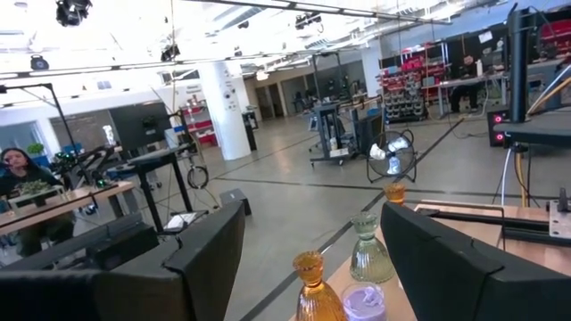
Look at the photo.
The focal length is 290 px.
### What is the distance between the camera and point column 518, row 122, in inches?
45.5

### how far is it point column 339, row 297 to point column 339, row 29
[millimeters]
5093

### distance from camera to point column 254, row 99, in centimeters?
531.7

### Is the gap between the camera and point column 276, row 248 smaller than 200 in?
yes

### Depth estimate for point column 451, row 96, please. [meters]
4.812

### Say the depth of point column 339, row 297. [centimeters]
38.3

